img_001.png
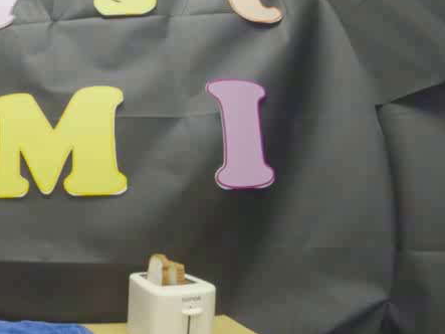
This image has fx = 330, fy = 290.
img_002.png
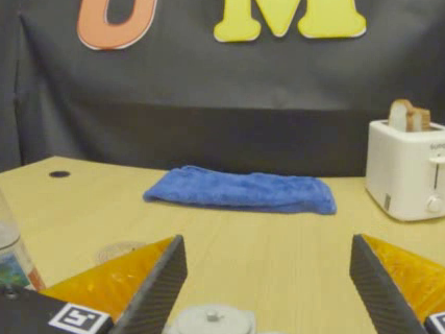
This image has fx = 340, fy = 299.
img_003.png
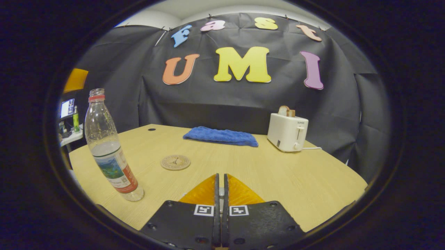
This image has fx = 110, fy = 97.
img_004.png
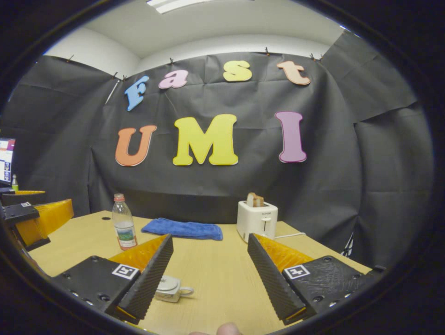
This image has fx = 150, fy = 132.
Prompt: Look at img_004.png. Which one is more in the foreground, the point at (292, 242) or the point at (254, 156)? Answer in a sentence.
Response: Depth-wise, of the point at (292, 242) and the point at (254, 156), the nearer is the point at (292, 242).

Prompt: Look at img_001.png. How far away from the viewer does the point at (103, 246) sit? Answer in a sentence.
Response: The point at (103, 246) lies at roughly 67 cm from the camera.

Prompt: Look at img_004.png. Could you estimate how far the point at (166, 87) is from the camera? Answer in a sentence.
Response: In camera coordinates, the point at (166, 87) has a depth of 87 cm.

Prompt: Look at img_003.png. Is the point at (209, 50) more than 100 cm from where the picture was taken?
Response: No

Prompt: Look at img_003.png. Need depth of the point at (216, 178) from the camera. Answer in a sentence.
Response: In camera coordinates, the point at (216, 178) has a depth of 13 cm.

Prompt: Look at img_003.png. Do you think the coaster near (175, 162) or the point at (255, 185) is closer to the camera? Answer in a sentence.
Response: Between the point at (255, 185) and the coaster near (175, 162), the nearer to the camera turns out to be the point at (255, 185).

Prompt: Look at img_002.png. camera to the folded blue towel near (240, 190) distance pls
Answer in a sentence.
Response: From where the picture was taken, the folded blue towel near (240, 190) is about 65 cm away.

